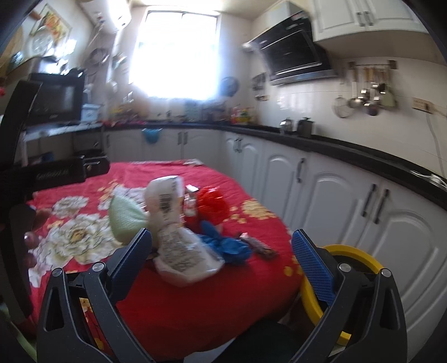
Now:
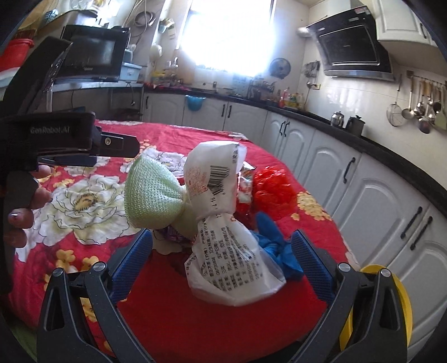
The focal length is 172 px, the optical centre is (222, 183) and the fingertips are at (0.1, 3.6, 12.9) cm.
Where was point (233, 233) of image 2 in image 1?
[180, 234]
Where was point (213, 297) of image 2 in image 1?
[175, 276]
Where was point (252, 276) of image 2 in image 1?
[197, 259]
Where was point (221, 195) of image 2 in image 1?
[169, 212]
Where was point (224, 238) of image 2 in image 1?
[173, 237]
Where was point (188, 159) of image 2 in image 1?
[145, 192]
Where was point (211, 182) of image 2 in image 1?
[162, 205]
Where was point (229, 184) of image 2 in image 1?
[174, 204]
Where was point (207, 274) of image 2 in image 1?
[168, 262]
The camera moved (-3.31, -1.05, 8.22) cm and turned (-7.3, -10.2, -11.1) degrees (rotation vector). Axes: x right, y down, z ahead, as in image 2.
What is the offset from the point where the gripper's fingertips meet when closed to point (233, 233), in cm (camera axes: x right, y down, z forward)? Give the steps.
Match in image 1: (180, 234)
Lens distortion: too large to triangulate
Depth ≈ 13.4 cm
Right of the camera = (x - centre x) · depth / focal length = (233 - 222) · 13.4 / 172 = 0.9 cm
Down from the camera = (y - centre y) · depth / focal length = (233 - 183) · 13.4 / 172 = 3.9 cm
From the fingertips = (right, down, depth) - fingertips = (0.9, 3.9, 13.4) - (0.1, 3.6, 12.9) = (0.8, 0.3, 0.5) cm
Between the fingers? yes
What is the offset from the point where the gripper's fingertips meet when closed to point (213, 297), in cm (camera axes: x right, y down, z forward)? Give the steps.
Match in image 1: (175, 276)
Lens distortion: large, but it mostly cancels out here
With the camera's turn undone = (175, 276) rotated by (7.3, 10.2, 11.1) degrees = (195, 240)
Disparity in y = 240 - 297 = -57 px
Pixels from centre = 240 - 183 = 57 px
Depth = (focal length · move down - pixels from centre · move ahead) / disparity = (172 · (-1.05) - 57 · 8.22) / (-57) = (-180.6 - 468.54) / (-57) = -649.14 / (-57) = 11.4 cm
Right of the camera ≈ -0.7 cm
Down from the camera ≈ 9.0 cm
From the fingertips = (right, down, depth) - fingertips = (-0.7, 9.0, 11.4) - (0.1, 3.6, 12.9) = (-0.8, 5.4, -1.5) cm
Between the fingers? no
